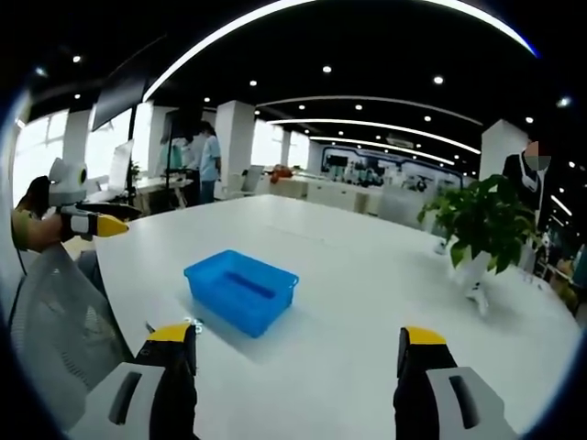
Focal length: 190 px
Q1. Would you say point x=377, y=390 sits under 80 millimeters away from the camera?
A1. no

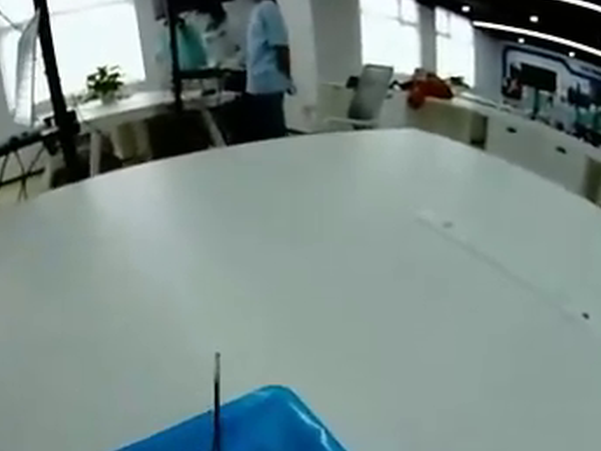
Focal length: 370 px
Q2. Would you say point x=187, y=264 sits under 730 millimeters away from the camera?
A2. yes

